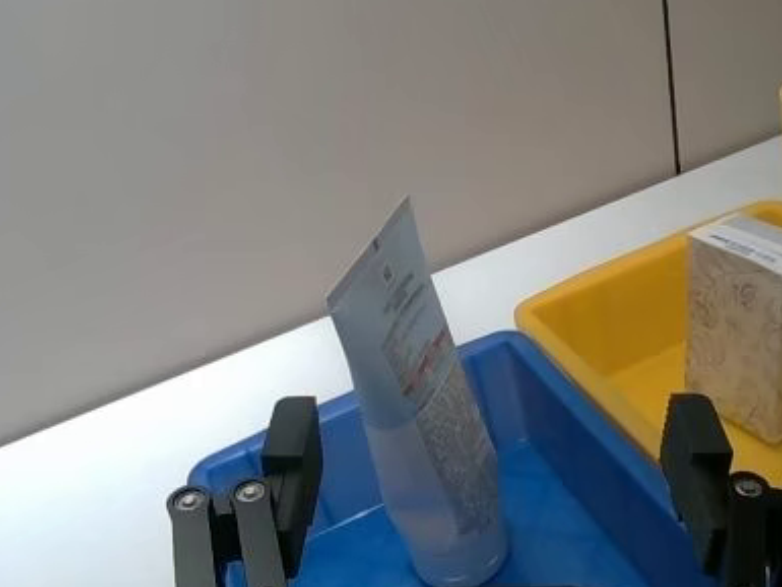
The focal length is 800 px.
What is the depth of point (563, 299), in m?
0.406
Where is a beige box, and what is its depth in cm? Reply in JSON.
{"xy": [760, 291], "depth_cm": 34.8}
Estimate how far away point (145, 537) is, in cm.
43.4
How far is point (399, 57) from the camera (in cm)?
50.9
